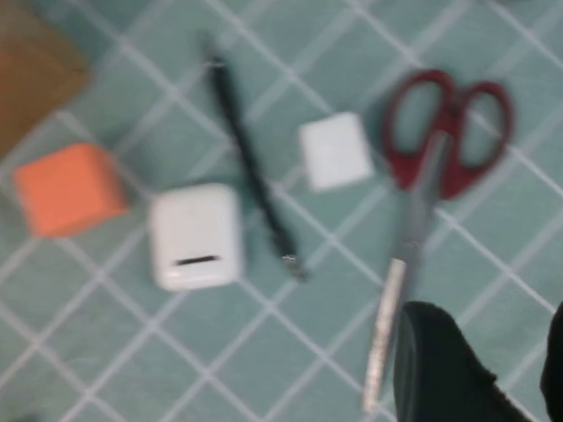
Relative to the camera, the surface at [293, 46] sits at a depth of 32.0 cm.
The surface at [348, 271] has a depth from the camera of 31.3 cm.
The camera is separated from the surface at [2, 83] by 25.6 cm.
